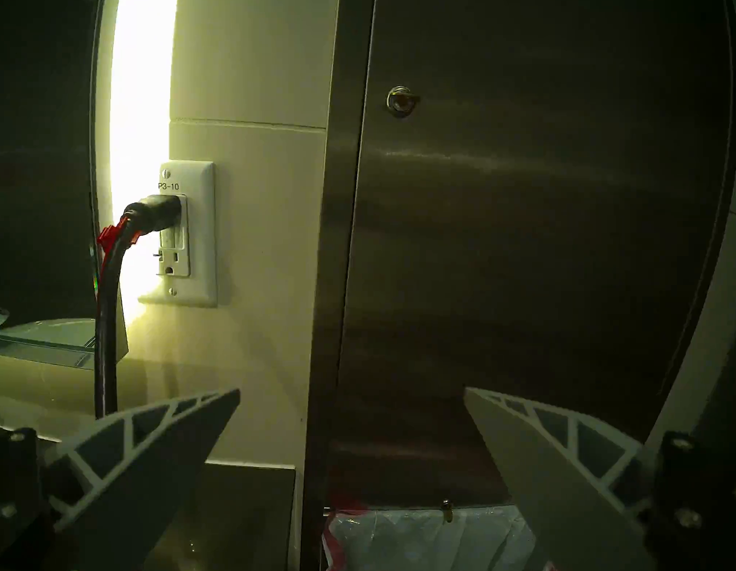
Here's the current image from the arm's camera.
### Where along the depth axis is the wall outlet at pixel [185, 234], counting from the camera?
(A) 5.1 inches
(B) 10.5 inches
(B) 10.5 inches

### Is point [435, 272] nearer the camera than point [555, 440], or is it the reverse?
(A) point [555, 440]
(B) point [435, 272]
(A) point [555, 440]

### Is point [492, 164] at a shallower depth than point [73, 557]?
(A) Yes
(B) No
(B) No

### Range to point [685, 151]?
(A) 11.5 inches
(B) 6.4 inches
(A) 11.5 inches

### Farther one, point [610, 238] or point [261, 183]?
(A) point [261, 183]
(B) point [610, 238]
(B) point [610, 238]

